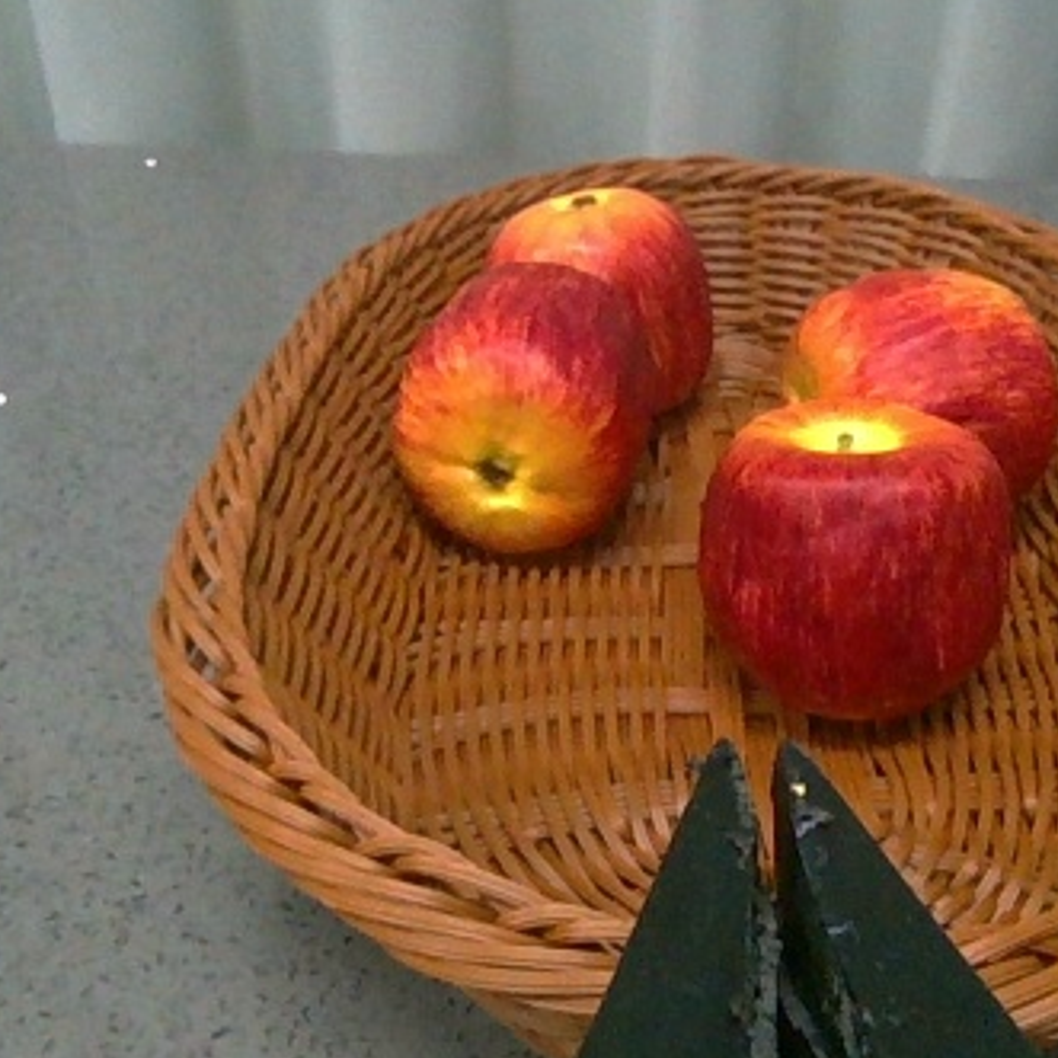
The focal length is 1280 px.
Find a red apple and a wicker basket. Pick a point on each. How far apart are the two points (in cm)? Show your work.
Red apple: pixel (522, 429), depth ~ 30.8 cm
Wicker basket: pixel (449, 733), depth ~ 28.3 cm
Difference in the image plane ~ 7.0 cm
Depth difference = 30.8 - 28.3 = 2.5 cm
Straight-line distance = sqrt(difference in the image plane**2 + depth difference**2) = sqrt(7.0**2 + 2.5**2) = 7.4 cm
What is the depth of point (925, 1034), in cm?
6.8
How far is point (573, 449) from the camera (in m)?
0.31
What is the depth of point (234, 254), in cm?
54.0
